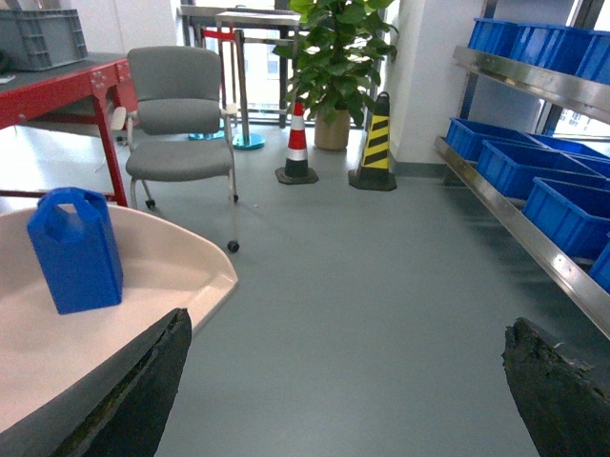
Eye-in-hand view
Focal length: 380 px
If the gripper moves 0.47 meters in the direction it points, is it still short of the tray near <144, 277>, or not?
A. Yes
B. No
B
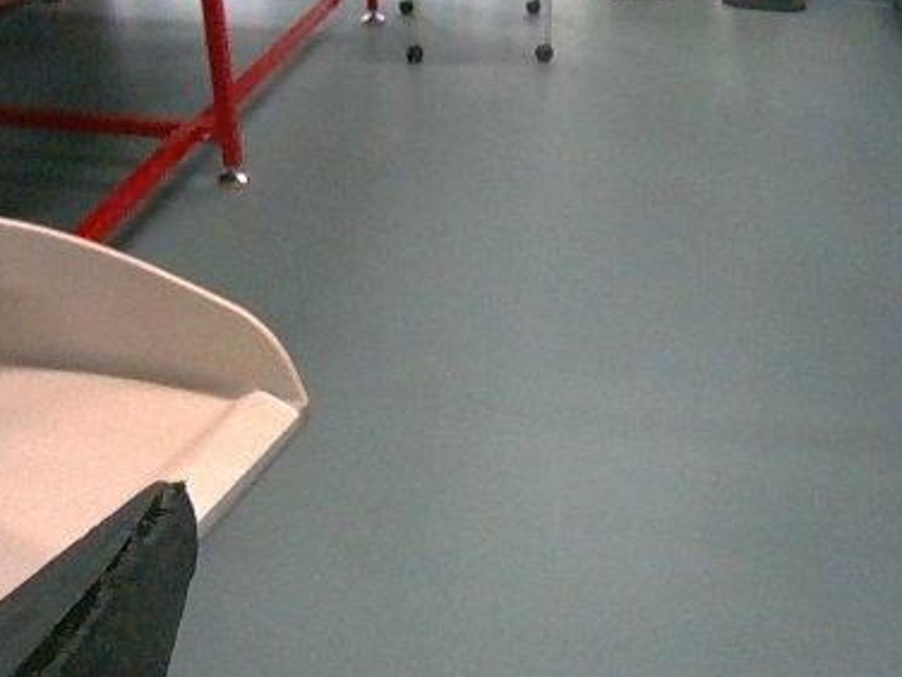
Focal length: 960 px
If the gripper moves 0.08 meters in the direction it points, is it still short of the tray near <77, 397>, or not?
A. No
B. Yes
B
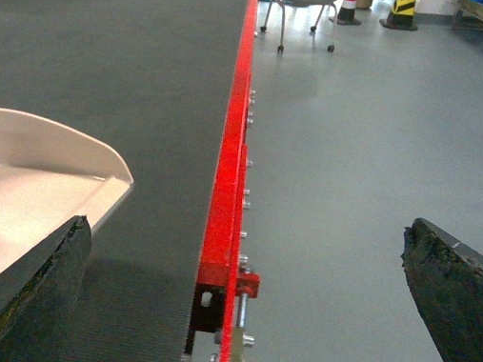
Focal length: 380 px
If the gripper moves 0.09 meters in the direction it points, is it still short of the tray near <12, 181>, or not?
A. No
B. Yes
B
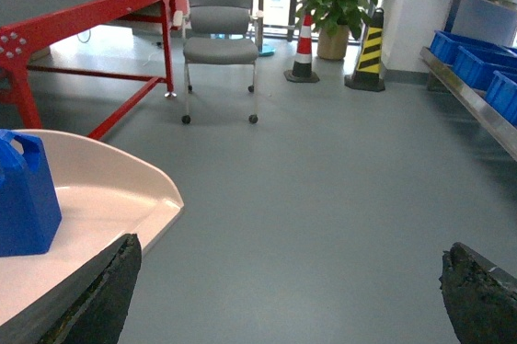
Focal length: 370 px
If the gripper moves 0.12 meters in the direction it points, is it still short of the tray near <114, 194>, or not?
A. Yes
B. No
A
